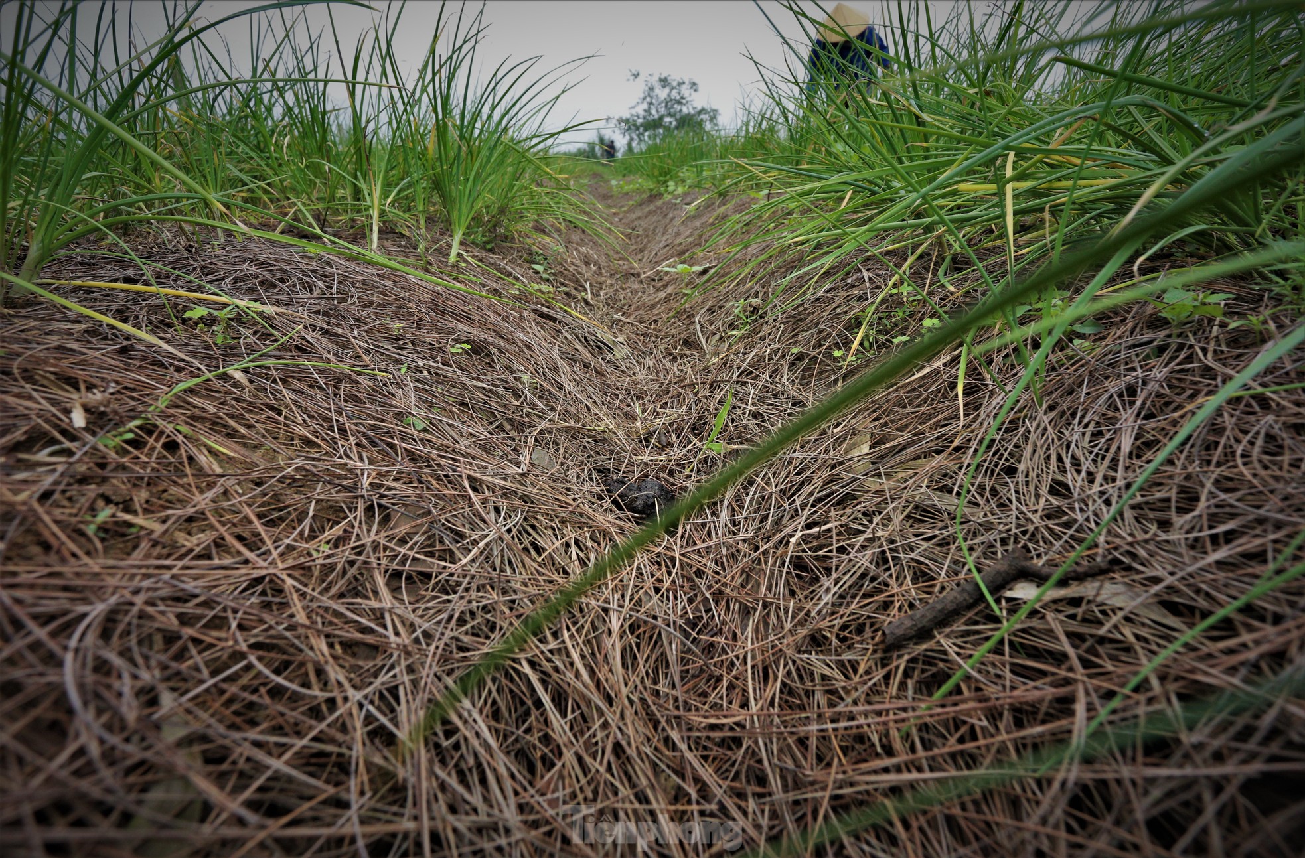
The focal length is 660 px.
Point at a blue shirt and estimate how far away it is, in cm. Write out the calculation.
Pixel: (847, 58)
Edge pixels: (806, 68), (887, 47)
Span in pixels = √((887 - 806)² + (68 - 47)²) = 84 px
Actual span ≈ 46.0 cm
Depth = focal length × actual span / span in pixels = 660 × 46.0 / 84 = 361.4 cm
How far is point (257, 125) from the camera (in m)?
3.485
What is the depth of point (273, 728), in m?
1.462
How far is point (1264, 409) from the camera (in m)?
1.721
